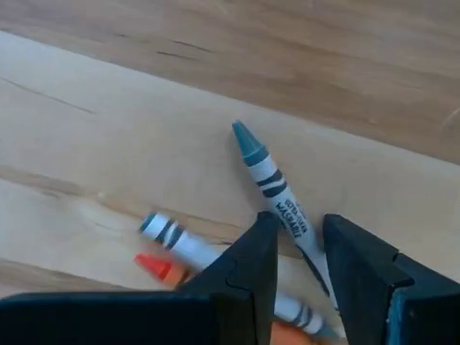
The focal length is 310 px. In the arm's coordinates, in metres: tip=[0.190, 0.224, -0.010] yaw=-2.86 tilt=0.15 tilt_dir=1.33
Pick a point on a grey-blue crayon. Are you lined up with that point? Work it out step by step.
Grey-blue crayon: at (268, 182)
Going straight down, the gripper lands at: (306, 224)
Gap right in the image ~ -0.013 m
Gap up in the image ~ 0.020 m
Image right, in the arm's axes = (cos(yaw), sin(yaw)) = (cos(-2.86), sin(-2.86)) = (-0.961, -0.278)
Image up, in the arm's axes = (-sin(yaw), cos(yaw)) = (0.278, -0.961)
Move = gap right * image right + gap up * image up = -0.013 * (-0.961, -0.278) + 0.020 * (0.278, -0.961) = (0.018, -0.016) m
Target = tip + move = (0.190, 0.224) + (0.018, -0.016) = (0.208, 0.208) m
Length of the move = sqrt(0.018**2 + (-0.016)**2) = 0.024 m
Lined up (within 0.02 m)? 0.024 >= 0.02, so no
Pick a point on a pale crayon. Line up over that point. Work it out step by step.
Pale crayon: at (167, 230)
Going straight down, the gripper lands at: (306, 224)
Gap right in the image ~ -0.049 m
Gap up in the image ~ -0.003 m
Image right, in the arm's axes = (cos(yaw), sin(yaw)) = (cos(-2.86), sin(-2.86)) = (-0.961, -0.278)
Image up, in the arm's axes = (-sin(yaw), cos(yaw)) = (0.278, -0.961)
Move = gap right * image right + gap up * image up = -0.049 * (-0.961, -0.278) + (-0.003) * (0.278, -0.961) = (0.046, 0.017) m
Target = tip + move = (0.190, 0.224) + (0.046, 0.017) = (0.236, 0.241) m
Length of the move = sqrt(0.046**2 + 0.017**2) = 0.049 m
Already lined up (within 0.02 m)? 0.049 >= 0.02, so no
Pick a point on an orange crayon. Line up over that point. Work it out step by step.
Orange crayon: at (154, 264)
Going straight down, the gripper lands at: (306, 224)
Gap right in the image ~ -0.057 m
Gap up in the image ~ -0.019 m
Image right, in the arm's axes = (cos(yaw), sin(yaw)) = (cos(-2.86), sin(-2.86)) = (-0.961, -0.278)
Image up, in the arm's axes = (-sin(yaw), cos(yaw)) = (0.278, -0.961)
Move = gap right * image right + gap up * image up = -0.057 * (-0.961, -0.278) + (-0.019) * (0.278, -0.961) = (0.049, 0.034) m
Target = tip + move = (0.190, 0.224) + (0.049, 0.034) = (0.239, 0.258) m
Length of the move = sqrt(0.049**2 + 0.034**2) = 0.060 m
Already lined up (within 0.02 m)? 0.060 >= 0.02, so no
